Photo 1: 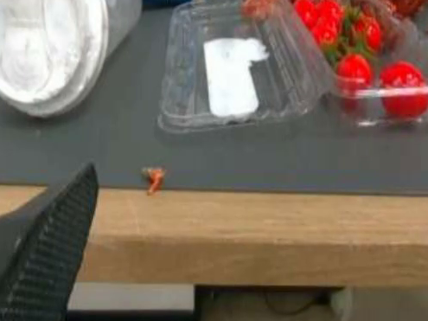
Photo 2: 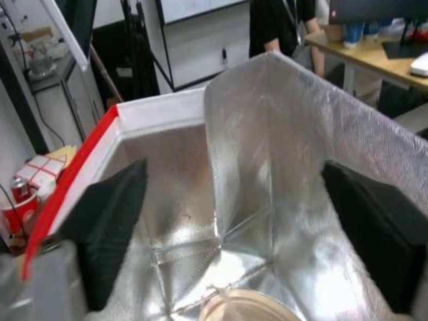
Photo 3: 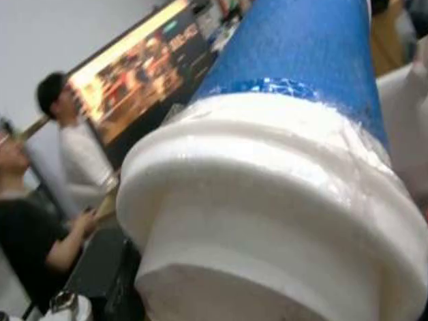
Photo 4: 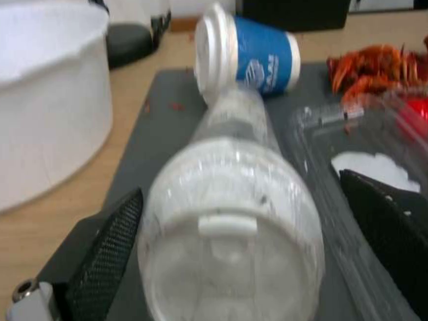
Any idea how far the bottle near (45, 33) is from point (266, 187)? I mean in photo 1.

15.3 cm

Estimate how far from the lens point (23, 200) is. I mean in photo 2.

90.5 cm

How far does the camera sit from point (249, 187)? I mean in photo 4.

8.9 cm

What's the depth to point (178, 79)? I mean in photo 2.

248.0 cm

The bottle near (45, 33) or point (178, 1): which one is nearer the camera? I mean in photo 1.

the bottle near (45, 33)

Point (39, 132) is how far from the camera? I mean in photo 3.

261.2 cm

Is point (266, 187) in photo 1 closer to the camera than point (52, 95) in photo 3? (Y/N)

Y

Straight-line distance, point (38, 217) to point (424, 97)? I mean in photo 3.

163.5 cm

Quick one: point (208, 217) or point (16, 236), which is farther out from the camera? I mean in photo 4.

point (16, 236)

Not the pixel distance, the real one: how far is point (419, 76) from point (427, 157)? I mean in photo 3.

7.6 cm

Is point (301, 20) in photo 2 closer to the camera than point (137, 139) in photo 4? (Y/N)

N

